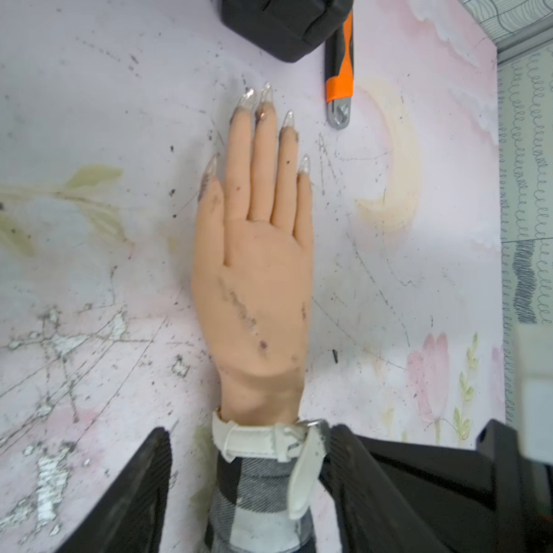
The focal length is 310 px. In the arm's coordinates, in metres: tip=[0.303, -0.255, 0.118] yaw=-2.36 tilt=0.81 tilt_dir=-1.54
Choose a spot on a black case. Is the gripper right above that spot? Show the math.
Black case: at (289, 27)
Going straight down, the gripper lands at: (145, 377)
Error right in the picture ≈ 0.075 m
Error up in the picture ≈ 0.210 m
Picture right, in the arm's axes = (cos(yaw), sin(yaw)) = (cos(-2.36), sin(-2.36)) = (-0.710, -0.704)
Picture up, in the arm's axes = (-sin(yaw), cos(yaw)) = (0.704, -0.710)
Move = error right × picture right + error up × picture up = 0.075 × (-0.710, -0.704) + 0.210 × (0.704, -0.710) = (0.095, -0.202) m
Target = tip + move = (0.303, -0.255) + (0.095, -0.202) = (0.398, -0.457) m
Length of the move = √(0.095² + (-0.202)²) = 0.223 m
Lined up (within 0.02 m)? 0.223 ≥ 0.02, so no
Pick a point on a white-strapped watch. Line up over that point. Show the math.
White-strapped watch: at (282, 442)
Going straight down, the gripper lands at: (145, 377)
Error right in the picture ≈ 0.047 m
Error up in the picture ≈ -0.025 m
Picture right, in the arm's axes = (cos(yaw), sin(yaw)) = (cos(-2.36), sin(-2.36)) = (-0.710, -0.704)
Picture up, in the arm's axes = (-sin(yaw), cos(yaw)) = (0.704, -0.710)
Move = error right × picture right + error up × picture up = 0.047 × (-0.710, -0.704) + (-0.025) × (0.704, -0.710) = (-0.051, -0.015) m
Target = tip + move = (0.303, -0.255) + (-0.051, -0.015) = (0.252, -0.270) m
Length of the move = √((-0.051)² + (-0.015)²) = 0.053 m
Lined up to begin with (within 0.02 m)? 0.053 ≥ 0.02, so no
